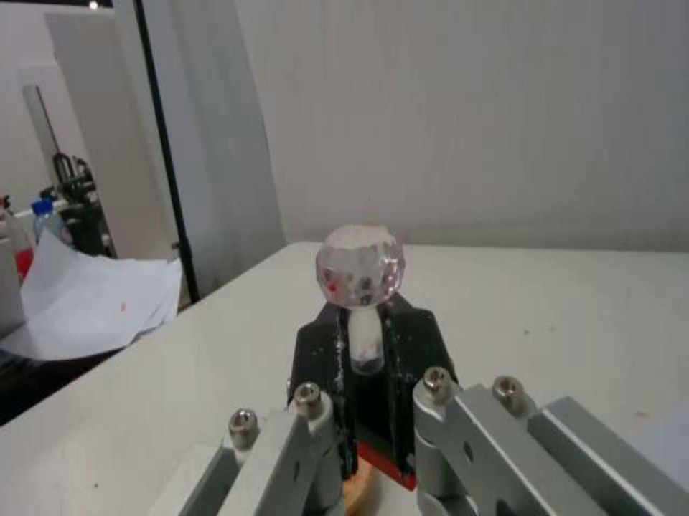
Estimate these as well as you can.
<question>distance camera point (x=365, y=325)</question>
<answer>11.3 centimetres</answer>
